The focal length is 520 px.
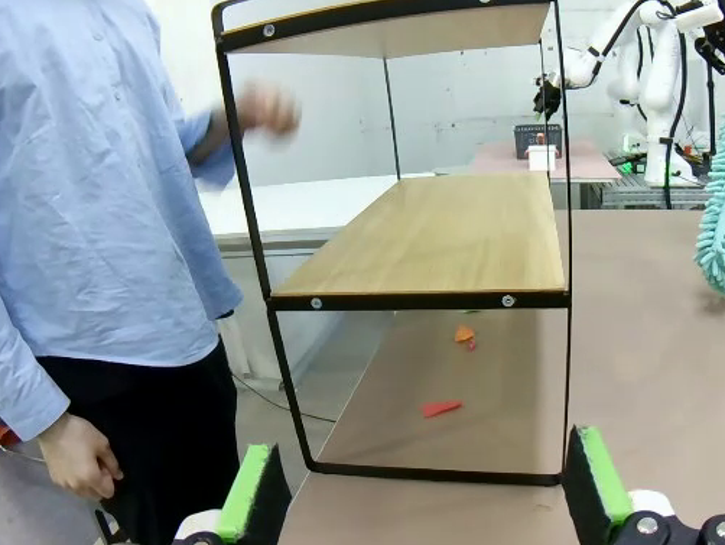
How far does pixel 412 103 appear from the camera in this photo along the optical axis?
10.912 ft

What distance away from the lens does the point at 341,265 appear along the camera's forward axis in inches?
15.72

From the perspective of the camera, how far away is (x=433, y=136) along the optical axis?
3379 mm

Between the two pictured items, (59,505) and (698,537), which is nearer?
(698,537)

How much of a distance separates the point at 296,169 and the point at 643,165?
1.564m

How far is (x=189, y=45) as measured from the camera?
1.795 metres

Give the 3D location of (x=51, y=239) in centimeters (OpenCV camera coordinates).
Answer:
(-31.9, -3.9, 47.0)

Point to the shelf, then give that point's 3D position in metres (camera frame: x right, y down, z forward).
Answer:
(455,232), at (0.079, -0.035, 0.436)

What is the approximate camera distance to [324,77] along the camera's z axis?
2668 mm

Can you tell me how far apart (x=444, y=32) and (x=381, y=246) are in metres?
0.177

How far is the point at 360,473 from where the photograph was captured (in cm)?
40.0

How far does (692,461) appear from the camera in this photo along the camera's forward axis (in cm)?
33.4

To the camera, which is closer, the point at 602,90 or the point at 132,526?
the point at 132,526

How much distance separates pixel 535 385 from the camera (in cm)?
48.4

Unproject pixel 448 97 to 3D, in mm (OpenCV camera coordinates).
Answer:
(549, -1151, 3261)

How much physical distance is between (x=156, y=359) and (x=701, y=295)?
69.1cm

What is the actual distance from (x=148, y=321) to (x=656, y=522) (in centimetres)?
56.5
